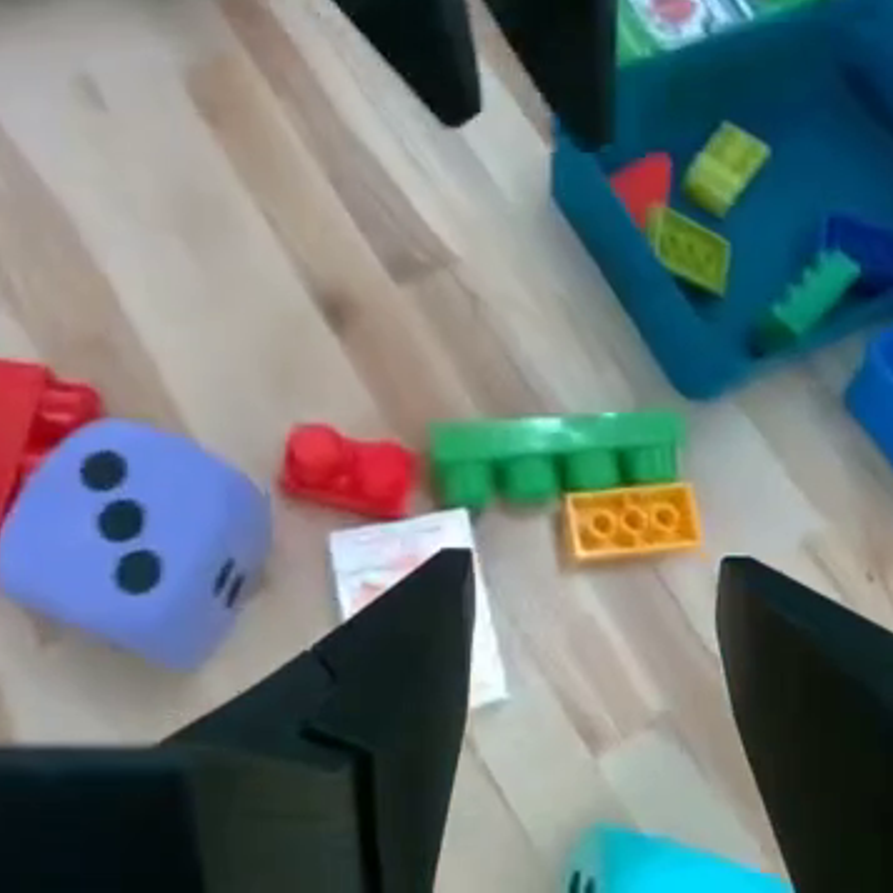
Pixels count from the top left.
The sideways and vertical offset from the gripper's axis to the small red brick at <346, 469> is 9.1 cm left and 8.6 cm down.
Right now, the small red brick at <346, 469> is 28.0 cm from the gripper tips.
